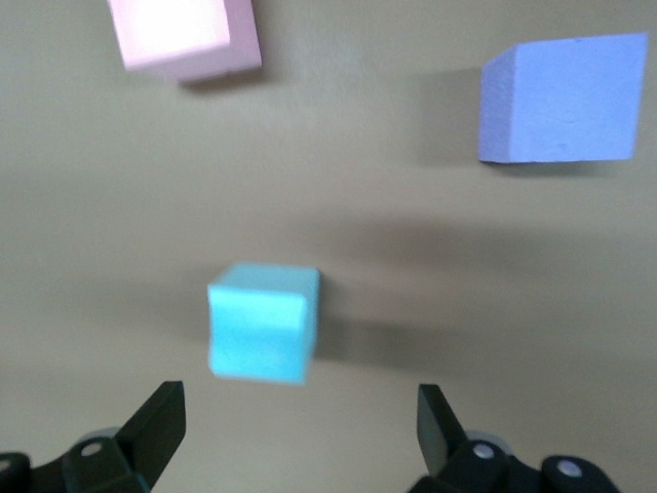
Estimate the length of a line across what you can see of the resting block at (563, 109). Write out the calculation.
Real size: about 6.0 cm
Edges: (561, 40), (565, 161)
Size in the image = sqrt((565 - 561)^2 + (161 - 40)^2) = 121 px
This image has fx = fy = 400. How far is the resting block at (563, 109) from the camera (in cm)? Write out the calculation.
Depth = focal length * real size / size in the image = 400 * 6.0 / 121 = 19.8 cm
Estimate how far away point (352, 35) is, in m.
0.264
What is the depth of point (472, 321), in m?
0.300
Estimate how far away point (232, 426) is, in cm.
34.4
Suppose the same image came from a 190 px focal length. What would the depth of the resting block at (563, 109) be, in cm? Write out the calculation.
Depth = focal length * real size / size in the image = 190 * 6.0 / 121 = 9.4 cm
